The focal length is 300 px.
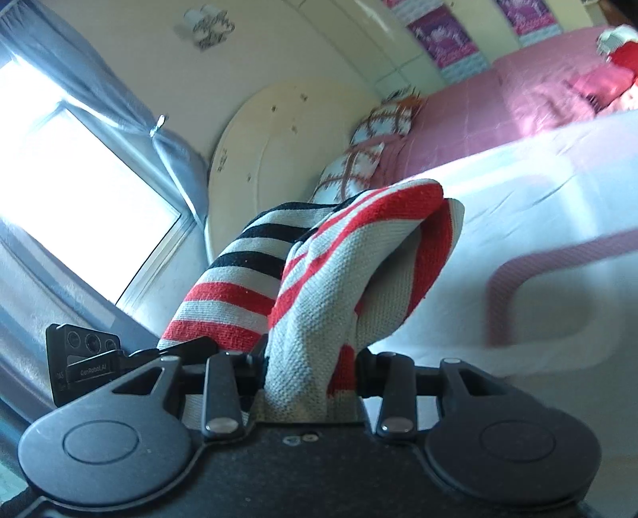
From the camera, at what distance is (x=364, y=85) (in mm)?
2159

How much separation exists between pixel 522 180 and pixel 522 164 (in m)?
0.037

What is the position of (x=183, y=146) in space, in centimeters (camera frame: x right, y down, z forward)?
(-51.9, -52.0, 105.6)

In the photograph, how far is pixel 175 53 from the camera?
46.08 inches

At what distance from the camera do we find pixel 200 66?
1.262m

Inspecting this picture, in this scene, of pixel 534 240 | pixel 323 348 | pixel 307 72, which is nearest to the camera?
pixel 323 348

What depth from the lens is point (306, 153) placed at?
154.0cm

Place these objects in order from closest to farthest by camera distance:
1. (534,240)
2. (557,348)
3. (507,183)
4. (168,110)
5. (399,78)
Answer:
(557,348) < (534,240) < (507,183) < (168,110) < (399,78)

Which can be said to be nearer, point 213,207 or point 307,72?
point 213,207

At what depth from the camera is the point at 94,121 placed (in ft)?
3.075

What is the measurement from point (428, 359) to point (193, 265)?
112.4 cm

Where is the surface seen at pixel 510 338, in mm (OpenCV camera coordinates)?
(156, 50, 189)

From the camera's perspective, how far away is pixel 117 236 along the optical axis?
3.517 ft

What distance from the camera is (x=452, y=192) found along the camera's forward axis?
0.356 metres

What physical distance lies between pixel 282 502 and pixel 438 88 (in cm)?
271.2

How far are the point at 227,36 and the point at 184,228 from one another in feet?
4.312

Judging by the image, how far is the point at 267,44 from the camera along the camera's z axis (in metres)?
1.564

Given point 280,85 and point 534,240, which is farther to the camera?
point 280,85

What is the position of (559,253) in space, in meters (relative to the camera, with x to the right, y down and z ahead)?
(0.216, -0.018, 0.191)

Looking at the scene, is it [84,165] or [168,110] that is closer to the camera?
[84,165]

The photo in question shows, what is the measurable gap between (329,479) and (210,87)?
5.586 feet

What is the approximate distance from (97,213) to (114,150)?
29.0 centimetres

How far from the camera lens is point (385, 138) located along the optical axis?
1.431m
